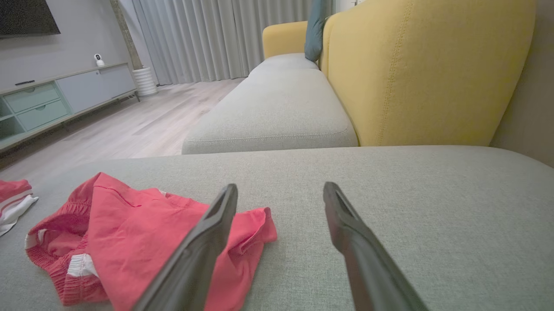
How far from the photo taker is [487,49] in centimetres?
40.6

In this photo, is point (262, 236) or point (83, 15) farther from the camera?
point (83, 15)

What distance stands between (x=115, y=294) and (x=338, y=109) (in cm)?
74.3

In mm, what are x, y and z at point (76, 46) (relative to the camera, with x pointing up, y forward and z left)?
(1476, 2349, 2336)

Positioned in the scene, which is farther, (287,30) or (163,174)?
(287,30)

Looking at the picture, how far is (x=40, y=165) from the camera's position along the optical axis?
1474mm

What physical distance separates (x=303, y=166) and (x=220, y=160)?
0.181 m

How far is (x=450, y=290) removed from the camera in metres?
0.189

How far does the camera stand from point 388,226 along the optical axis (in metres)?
0.253

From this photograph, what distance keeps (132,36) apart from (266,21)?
6.698 ft

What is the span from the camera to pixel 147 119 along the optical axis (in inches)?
83.29

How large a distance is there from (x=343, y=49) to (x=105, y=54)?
3326 millimetres

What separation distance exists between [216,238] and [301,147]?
0.560 metres

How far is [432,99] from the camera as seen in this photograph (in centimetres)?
47.1

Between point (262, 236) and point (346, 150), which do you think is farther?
point (346, 150)

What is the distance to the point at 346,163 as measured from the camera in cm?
38.4

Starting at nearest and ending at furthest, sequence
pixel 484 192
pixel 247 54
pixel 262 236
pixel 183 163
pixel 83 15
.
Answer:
pixel 262 236, pixel 484 192, pixel 183 163, pixel 83 15, pixel 247 54

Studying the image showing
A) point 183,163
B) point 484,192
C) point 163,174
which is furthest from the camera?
point 183,163

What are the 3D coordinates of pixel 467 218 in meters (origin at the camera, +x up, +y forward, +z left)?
(-0.056, 0.252, -0.232)

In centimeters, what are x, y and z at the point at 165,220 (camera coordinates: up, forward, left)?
(-4.9, 21.7, 11.5)

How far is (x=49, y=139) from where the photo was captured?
1944mm

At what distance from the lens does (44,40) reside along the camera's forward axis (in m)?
2.008

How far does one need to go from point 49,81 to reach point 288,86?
2229 millimetres
